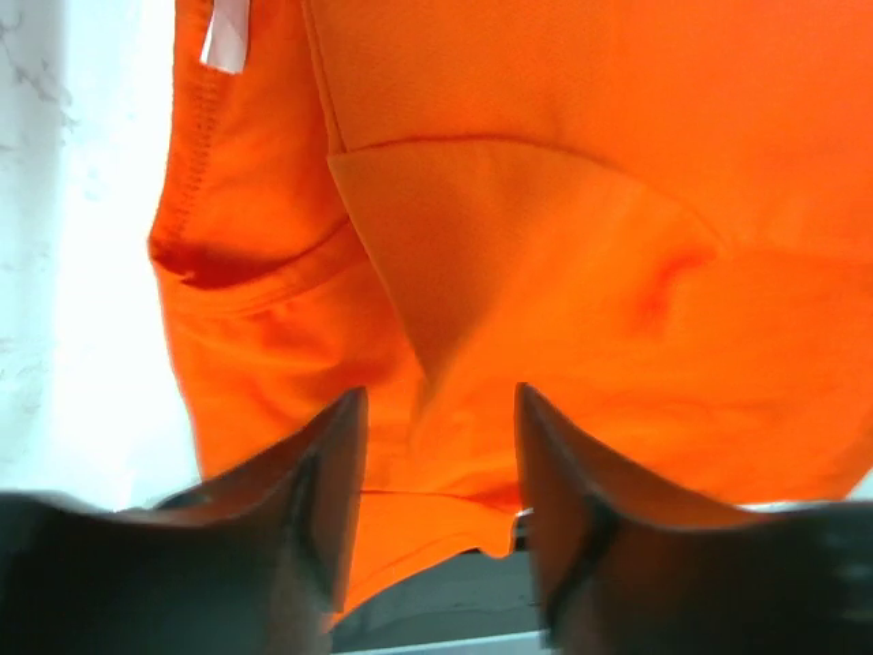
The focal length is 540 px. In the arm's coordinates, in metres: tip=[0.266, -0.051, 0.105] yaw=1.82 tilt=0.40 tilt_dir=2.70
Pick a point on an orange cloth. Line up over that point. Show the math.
Orange cloth: pixel (438, 204)
Going straight down, the gripper lands at: (388, 273)
Offset right in the picture ≈ 0.020 m
Offset up in the picture ≈ 0.027 m
Picture right, in the arm's axes = (cos(yaw), sin(yaw)) = (cos(1.82), sin(1.82)) = (-0.247, 0.969)
Picture up, in the arm's axes = (-sin(yaw), cos(yaw)) = (-0.969, -0.247)
Move = offset right × picture right + offset up × picture up = 0.020 × (-0.247, 0.969) + 0.027 × (-0.969, -0.247) = (-0.031, 0.013) m
New position = tip + move = (0.266, -0.051) + (-0.031, 0.013) = (0.235, -0.038) m
Length of the move = √((-0.031)² + 0.013²) = 0.034 m
Lined up to begin with (within 0.02 m)? 0.034 ≥ 0.02, so no
